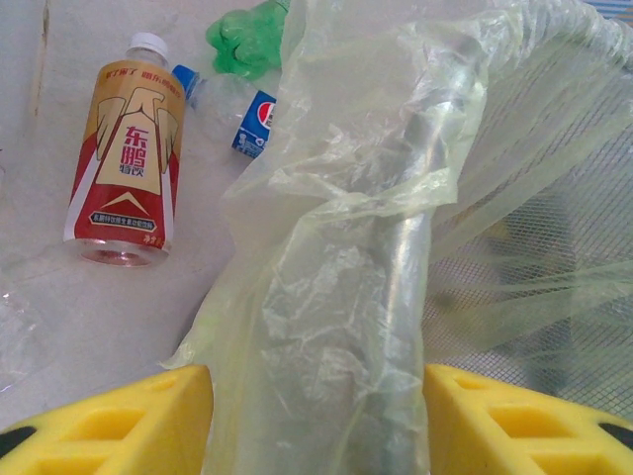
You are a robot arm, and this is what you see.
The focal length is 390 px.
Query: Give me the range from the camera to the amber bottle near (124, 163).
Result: 25.3 cm
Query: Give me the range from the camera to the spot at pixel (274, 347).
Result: 7.9 cm
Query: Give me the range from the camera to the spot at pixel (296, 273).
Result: 8.1 cm
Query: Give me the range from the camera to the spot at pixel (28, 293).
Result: 26.5 cm
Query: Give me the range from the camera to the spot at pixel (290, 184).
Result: 9.0 cm
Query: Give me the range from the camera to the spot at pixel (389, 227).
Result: 8.1 cm
